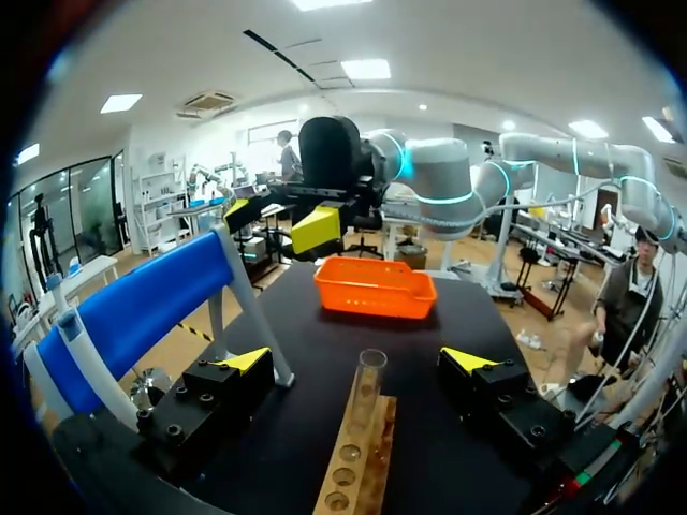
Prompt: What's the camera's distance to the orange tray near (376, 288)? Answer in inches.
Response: 19.9 inches.

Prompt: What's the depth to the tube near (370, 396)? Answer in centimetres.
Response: 17.5 centimetres.

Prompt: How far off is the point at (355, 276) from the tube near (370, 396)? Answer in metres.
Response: 0.494 metres.

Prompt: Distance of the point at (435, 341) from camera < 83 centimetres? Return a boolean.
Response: True

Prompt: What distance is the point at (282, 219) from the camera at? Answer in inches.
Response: 180.0 inches.

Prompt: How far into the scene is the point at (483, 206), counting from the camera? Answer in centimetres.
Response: 34.7 centimetres.

